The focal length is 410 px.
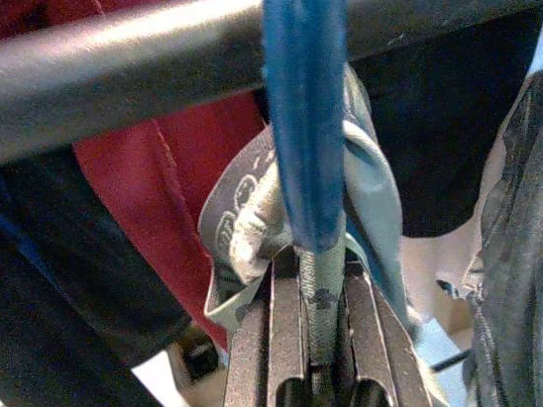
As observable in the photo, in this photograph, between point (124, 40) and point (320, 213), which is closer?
point (320, 213)

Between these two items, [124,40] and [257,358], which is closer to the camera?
[257,358]

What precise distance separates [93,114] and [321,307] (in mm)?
78

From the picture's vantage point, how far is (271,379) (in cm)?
6.5

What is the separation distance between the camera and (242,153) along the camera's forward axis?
12.8cm

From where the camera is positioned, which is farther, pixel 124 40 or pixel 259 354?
pixel 124 40

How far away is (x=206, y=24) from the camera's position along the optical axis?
0.335 ft

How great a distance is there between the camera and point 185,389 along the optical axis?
0.88 m

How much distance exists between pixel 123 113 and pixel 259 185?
0.137 ft

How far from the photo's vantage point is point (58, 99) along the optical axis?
10.4 centimetres

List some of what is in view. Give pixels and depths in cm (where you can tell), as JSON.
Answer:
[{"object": "blue hanger", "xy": [303, 116]}, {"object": "grey-green garment", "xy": [249, 229], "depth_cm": 11.4}, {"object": "black rail", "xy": [96, 77], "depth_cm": 10.3}]

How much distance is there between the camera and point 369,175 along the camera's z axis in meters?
0.10

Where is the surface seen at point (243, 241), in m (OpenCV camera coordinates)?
(-0.008, 0.011, 0.115)

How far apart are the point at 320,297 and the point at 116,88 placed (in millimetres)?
74

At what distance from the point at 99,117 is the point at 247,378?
8.0 cm

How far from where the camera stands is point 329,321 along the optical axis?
7.8 centimetres

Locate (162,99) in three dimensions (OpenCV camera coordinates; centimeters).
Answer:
(-2.9, -2.8, 10.9)

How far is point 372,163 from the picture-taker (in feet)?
0.34
